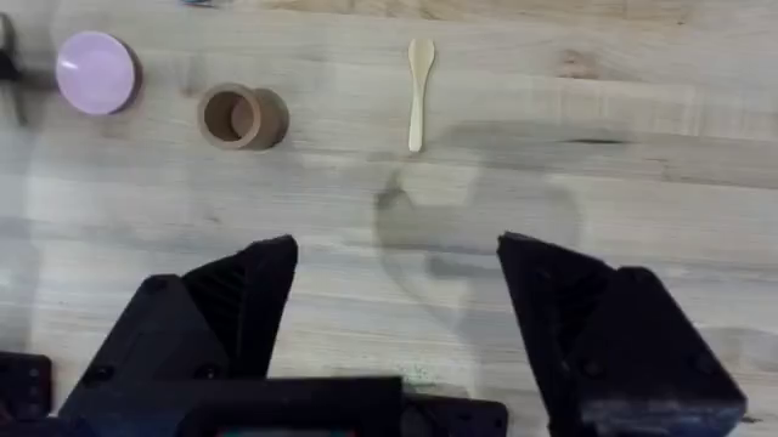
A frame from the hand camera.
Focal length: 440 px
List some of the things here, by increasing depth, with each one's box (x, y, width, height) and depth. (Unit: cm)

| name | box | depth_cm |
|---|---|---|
| wooden spoon | [408, 39, 27, 114] | 42.6 |
| brown cup | [198, 83, 91, 66] | 44.0 |
| pink plate | [56, 32, 80, 83] | 44.2 |

